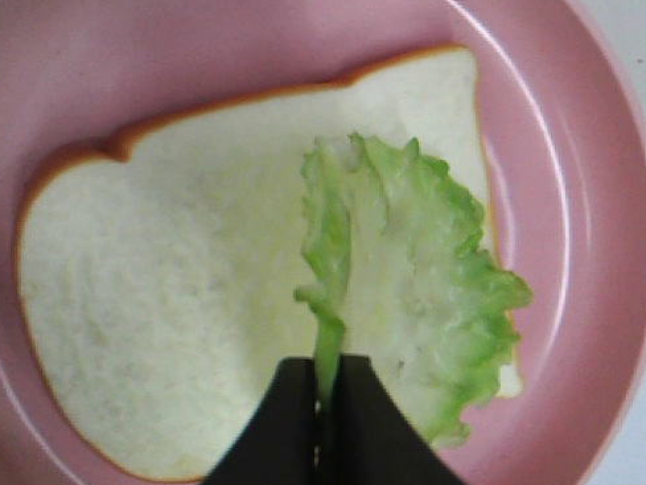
**Question:** So how much further back is the spot at (182, 184) than the spot at (348, 480), then? A rough figure will do.
**Answer:** 7 centimeters

**Question:** From where the camera stands, is the spot at (234, 25) or the spot at (300, 476) closer?
**Answer:** the spot at (300, 476)

**Question:** How far do you reckon the spot at (348, 480) is from the spot at (107, 106)? A rough figure will do.
**Answer:** 12 centimeters

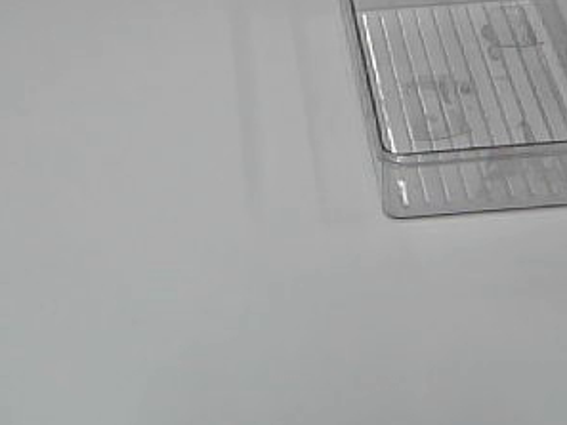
**Question:** How far do you reckon the spot at (464, 79) is from the spot at (443, 96)? A rough figure will do.
**Answer:** 2 centimeters

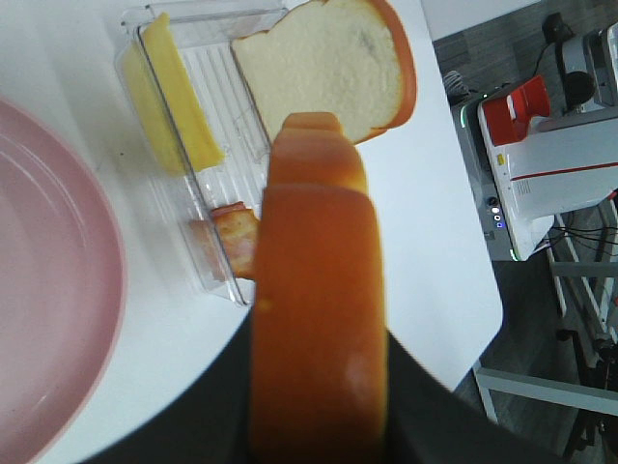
**Question:** How far do you reckon the spot at (534, 191) is from the spot at (564, 446)? A rough figure will do.
**Answer:** 165 centimeters

